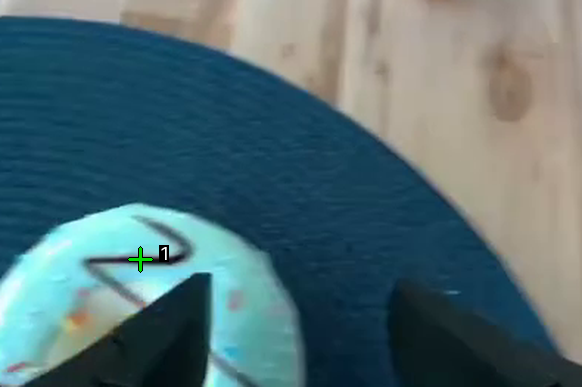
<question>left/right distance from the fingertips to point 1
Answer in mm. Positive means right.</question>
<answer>-41</answer>
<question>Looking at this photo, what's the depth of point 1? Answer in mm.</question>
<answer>118</answer>
